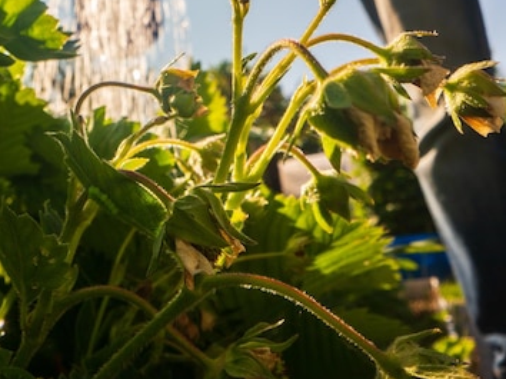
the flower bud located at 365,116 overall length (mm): 28
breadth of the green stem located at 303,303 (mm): 3
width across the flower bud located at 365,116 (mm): 17
